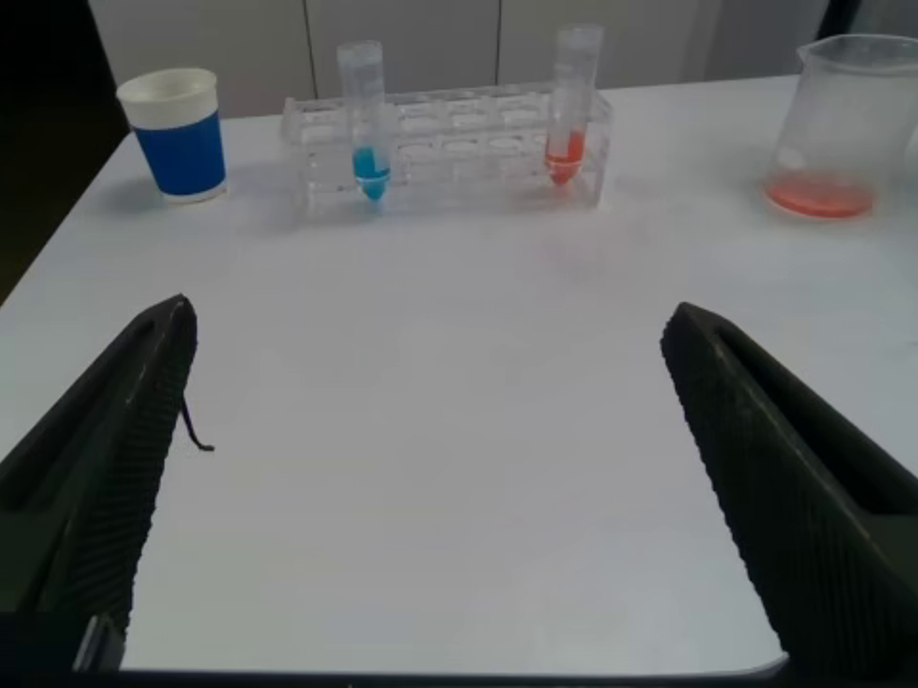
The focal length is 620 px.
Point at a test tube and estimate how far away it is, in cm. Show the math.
Location: (358, 56)
Edges: (358, 42), (371, 200)
Size in the image = sqrt((371 - 358)^2 + (200 - 42)^2) = 159 px
True size: about 11.1 cm
Depth = focal length * true size / size in the image = 620 * 11.1 / 159 = 43.3 cm
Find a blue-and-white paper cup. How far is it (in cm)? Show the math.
Location: (150, 96)
Edges: (164, 71), (179, 203)
Size in the image = sqrt((179 - 164)^2 + (203 - 71)^2) = 133 px
True size: about 10.8 cm
Depth = focal length * true size / size in the image = 620 * 10.8 / 133 = 50.3 cm
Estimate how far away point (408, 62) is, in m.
1.307
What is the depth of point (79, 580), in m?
0.072
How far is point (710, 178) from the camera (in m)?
0.494
